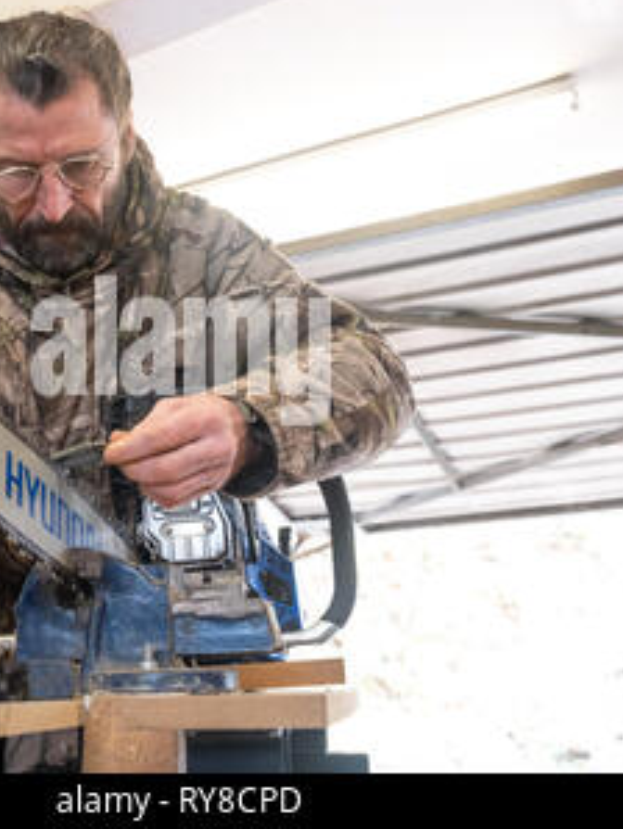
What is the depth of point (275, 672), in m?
0.857
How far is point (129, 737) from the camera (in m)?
0.706
